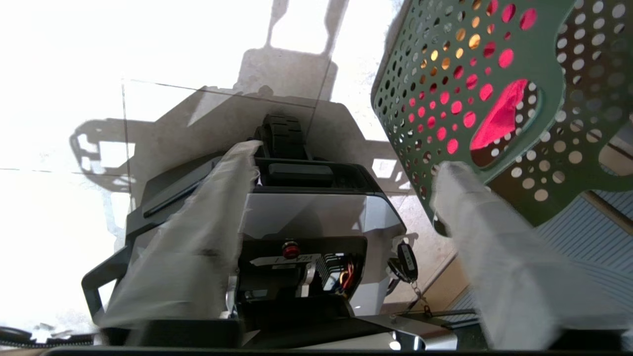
* **pixel (339, 67) depth (from camera) (metres):** 0.642
* **pixel (329, 150) depth estimate (metres):** 0.772
* **pixel (360, 121) distance from lens (metres):** 0.743
* **camera range to pixel (141, 18) (metres):** 0.494
* **pixel (33, 197) depth estimate (metres):** 0.635
* **pixel (225, 97) distance to camera (metres):** 0.615
* **pixel (55, 30) camera distance (metres):** 0.471
* **direct distance pixel (360, 121)–pixel (33, 197) (metres):** 0.696
